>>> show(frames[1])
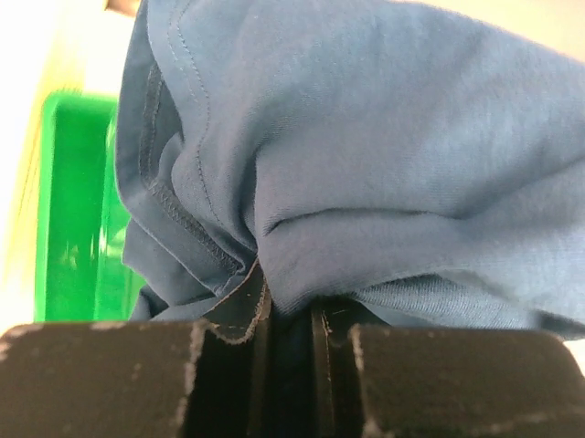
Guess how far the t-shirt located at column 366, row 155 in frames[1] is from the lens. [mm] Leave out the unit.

99

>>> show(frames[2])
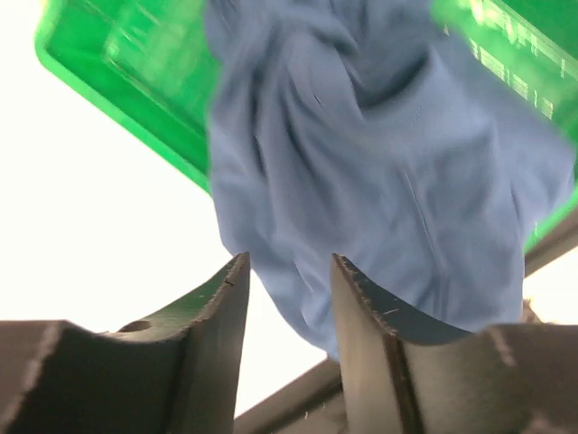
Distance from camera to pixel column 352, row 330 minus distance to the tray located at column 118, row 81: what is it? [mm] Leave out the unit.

-205

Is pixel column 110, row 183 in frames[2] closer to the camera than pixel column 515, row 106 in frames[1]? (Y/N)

N

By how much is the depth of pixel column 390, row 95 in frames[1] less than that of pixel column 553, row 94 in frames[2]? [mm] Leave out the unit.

161

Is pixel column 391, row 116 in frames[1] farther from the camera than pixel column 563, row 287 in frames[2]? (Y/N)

N

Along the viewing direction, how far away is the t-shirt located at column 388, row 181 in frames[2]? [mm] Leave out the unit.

219

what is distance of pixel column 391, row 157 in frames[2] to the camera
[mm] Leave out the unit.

210

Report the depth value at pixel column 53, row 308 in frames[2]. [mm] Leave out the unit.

403

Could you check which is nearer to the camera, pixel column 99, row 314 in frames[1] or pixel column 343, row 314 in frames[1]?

pixel column 343, row 314 in frames[1]

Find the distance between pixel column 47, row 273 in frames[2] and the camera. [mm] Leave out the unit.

392

